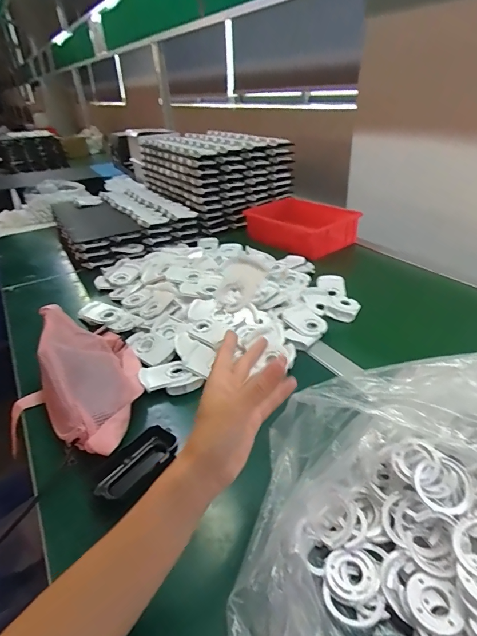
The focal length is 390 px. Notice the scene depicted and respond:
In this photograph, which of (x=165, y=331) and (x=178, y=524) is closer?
(x=178, y=524)

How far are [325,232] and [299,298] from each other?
29.1 centimetres

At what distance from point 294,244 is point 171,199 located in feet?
1.489

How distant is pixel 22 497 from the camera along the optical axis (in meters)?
1.014

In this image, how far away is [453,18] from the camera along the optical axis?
1302mm

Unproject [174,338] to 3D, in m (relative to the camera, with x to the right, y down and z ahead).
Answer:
(-0.110, 0.036, 0.670)

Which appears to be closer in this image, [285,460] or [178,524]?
[178,524]

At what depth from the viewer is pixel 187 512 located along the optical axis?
0.313 m

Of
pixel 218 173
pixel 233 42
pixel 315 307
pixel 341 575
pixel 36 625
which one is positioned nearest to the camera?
pixel 36 625

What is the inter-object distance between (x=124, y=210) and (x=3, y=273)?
362mm

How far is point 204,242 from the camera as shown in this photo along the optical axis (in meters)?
1.120

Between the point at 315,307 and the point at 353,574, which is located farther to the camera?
the point at 315,307

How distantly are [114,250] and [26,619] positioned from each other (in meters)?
0.868

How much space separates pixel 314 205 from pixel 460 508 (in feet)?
3.241

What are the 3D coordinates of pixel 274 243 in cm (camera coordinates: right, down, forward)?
(10.0, -20.5, 107.1)

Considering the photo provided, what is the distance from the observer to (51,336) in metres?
0.585

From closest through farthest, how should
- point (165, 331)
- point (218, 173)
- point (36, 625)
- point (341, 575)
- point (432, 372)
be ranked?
point (36, 625) → point (341, 575) → point (432, 372) → point (165, 331) → point (218, 173)

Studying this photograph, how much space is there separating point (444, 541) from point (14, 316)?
1.037 m

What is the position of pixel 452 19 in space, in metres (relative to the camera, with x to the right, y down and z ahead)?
(0.719, -1.005, 1.302)

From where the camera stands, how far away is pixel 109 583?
29.5cm

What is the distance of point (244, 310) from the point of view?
0.713 metres

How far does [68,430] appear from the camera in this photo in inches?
18.90

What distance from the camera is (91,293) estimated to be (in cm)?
90.4
